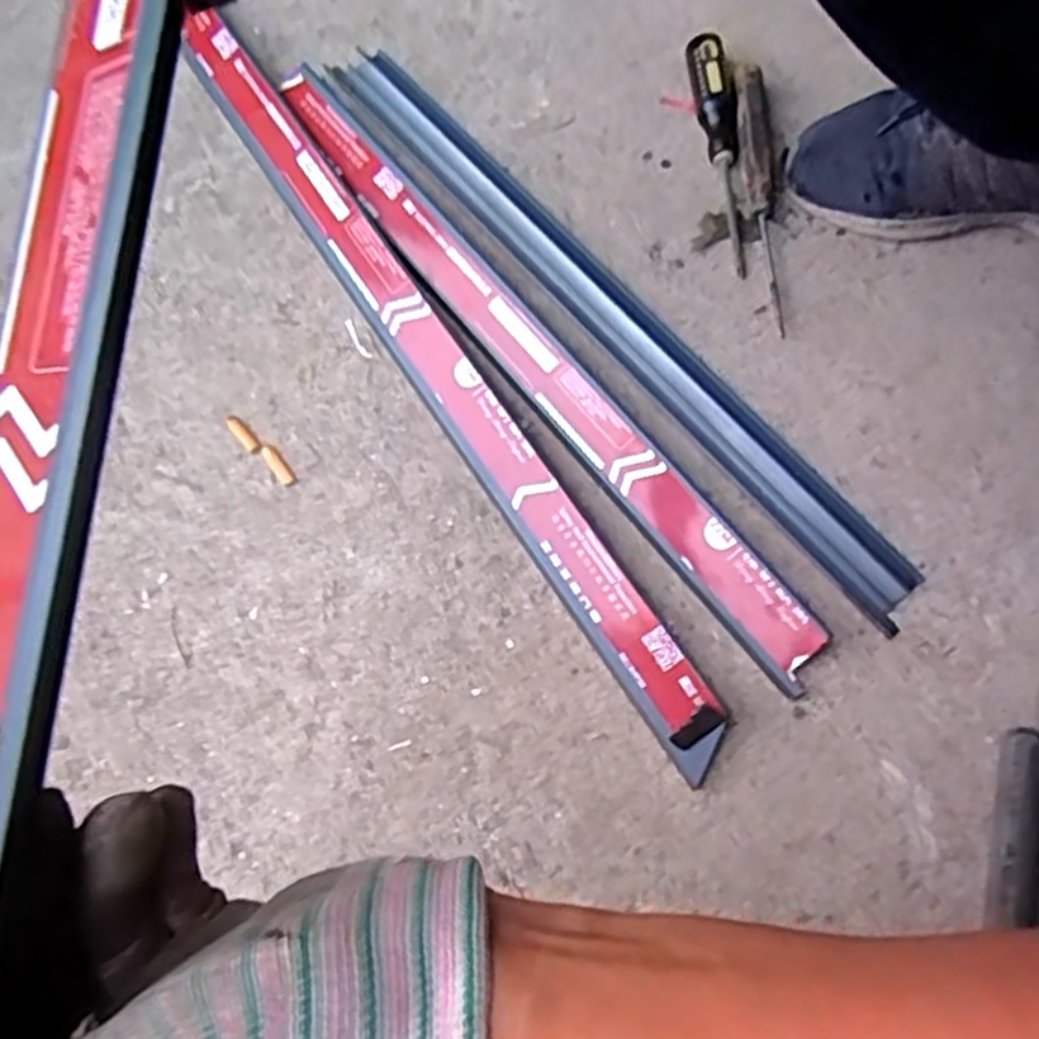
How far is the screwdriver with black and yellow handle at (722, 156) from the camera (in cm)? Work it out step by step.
Edge pixels: (699, 33), (746, 273)
Real size across the line of sight ≈ 18.8 cm
Size in the image = √((746 − 699)² + (273 − 33)²) = 245 px
Focal length ≈ 890 px
Distance from the camera = focal length × real size / size in the image = 890 × 18.8 / 245 = 68.3 cm
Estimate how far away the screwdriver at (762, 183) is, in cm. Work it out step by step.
Edge pixels: (762, 73), (779, 335)
Real size across the line of sight ≈ 19.9 cm
Size in the image = √((779 − 762)² + (335 − 73)²) = 263 px
Distance from the camera = focal length × real size / size in the image = 890 × 19.9 / 263 = 67.3 cm
